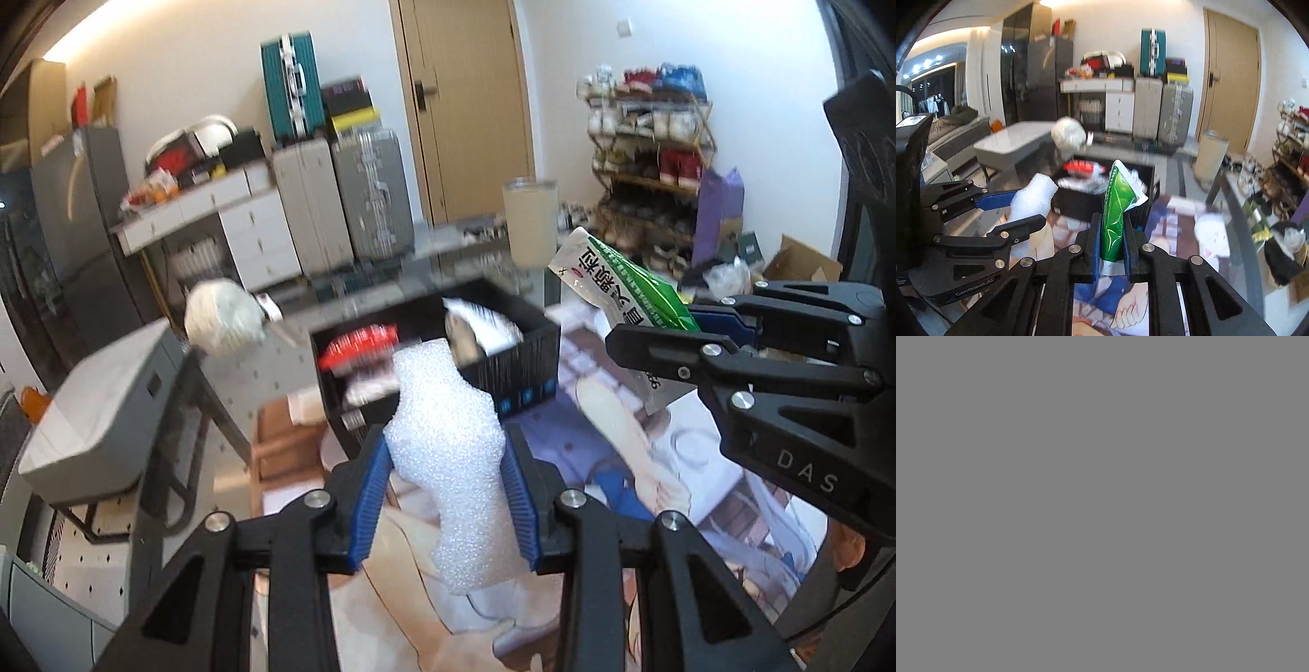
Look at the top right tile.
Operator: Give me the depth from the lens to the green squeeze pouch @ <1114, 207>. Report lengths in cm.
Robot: The depth is 10.6 cm.
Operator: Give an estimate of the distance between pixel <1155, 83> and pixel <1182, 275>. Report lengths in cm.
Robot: Roughly 176.7 cm.
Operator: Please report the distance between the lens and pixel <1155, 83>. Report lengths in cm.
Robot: It's about 141.0 cm away.
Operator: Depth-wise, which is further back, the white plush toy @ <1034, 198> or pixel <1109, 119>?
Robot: Probably pixel <1109, 119>.
